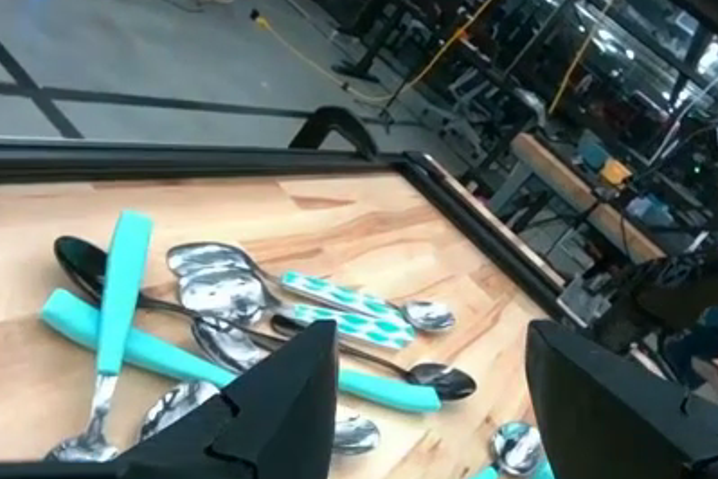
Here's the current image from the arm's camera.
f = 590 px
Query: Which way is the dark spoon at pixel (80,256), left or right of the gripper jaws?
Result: left
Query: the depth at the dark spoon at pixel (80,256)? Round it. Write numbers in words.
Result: thirty centimetres
